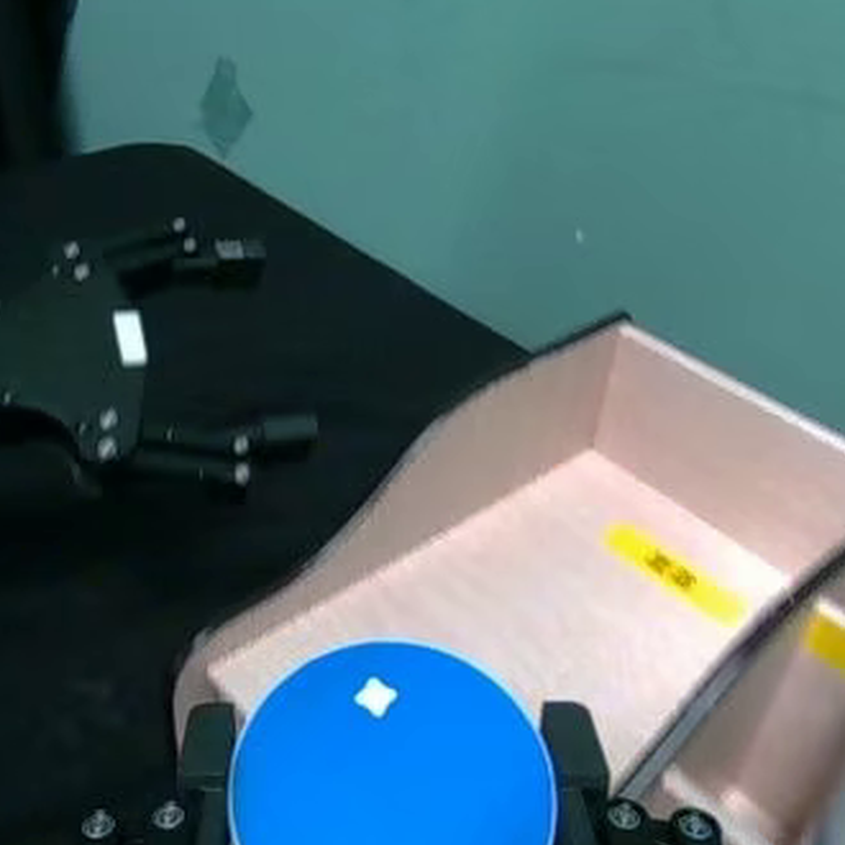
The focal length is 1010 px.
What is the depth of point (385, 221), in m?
0.660
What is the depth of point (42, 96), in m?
0.914
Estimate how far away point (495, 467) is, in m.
0.339
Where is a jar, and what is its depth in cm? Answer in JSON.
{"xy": [395, 812], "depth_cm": 14.2}
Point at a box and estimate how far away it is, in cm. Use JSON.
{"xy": [554, 503], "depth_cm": 35.3}
